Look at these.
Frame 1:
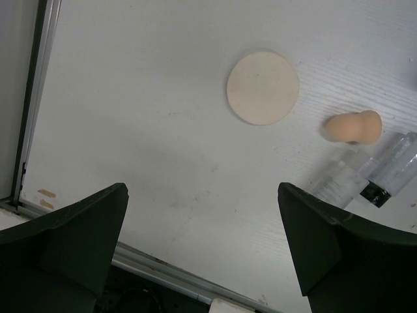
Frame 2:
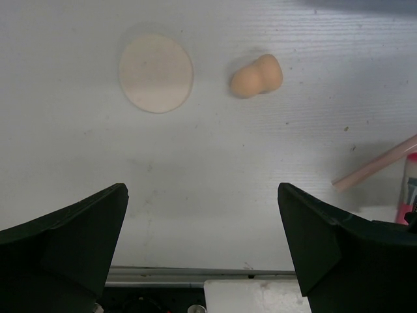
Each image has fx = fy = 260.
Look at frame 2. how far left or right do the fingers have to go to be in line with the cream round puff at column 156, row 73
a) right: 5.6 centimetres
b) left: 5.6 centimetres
b
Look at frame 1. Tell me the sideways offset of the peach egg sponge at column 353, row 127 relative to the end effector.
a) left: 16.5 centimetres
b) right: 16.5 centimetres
b
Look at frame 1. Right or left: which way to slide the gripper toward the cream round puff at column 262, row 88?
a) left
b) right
b
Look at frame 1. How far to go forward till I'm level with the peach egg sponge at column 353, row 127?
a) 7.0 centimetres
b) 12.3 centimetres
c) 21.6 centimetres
b
